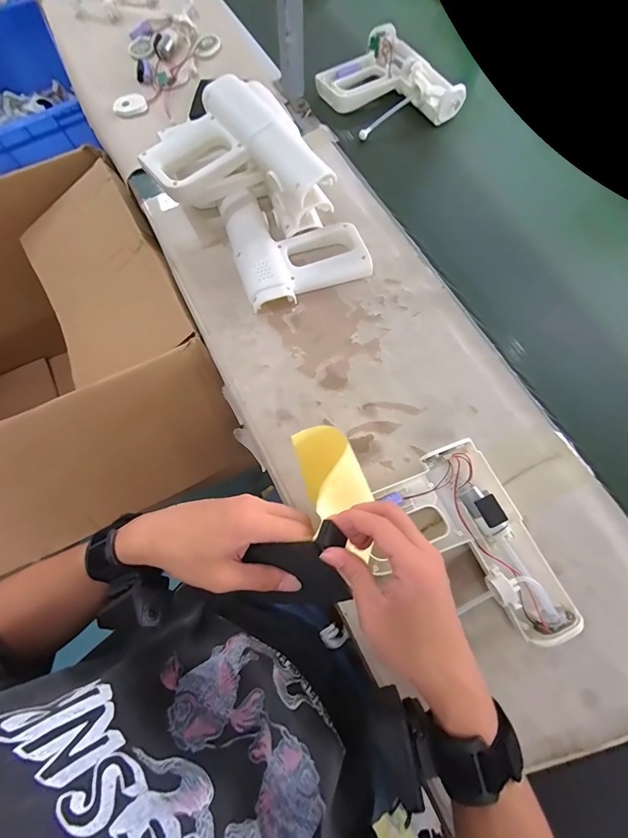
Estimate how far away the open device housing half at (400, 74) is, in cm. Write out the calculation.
Endpoints: (368, 34), (459, 111)
True span: about 21.0 cm
Apparent span = sqrt((459 - 368)^2 + (111 - 34)^2) = 119 px
Focal length: about 340 px
Distance = focal length * true span / apparent span = 340 * 21.0 / 119 = 60.0 cm
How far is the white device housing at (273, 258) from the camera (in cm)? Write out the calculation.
Endpoints: (238, 272), (358, 232)
True span: about 19.0 cm
Apparent span = sqrt((358 - 238)^2 + (272 - 232)^2) = 126 px
Distance = focal length * true span / apparent span = 340 * 19.0 / 126 = 51.3 cm
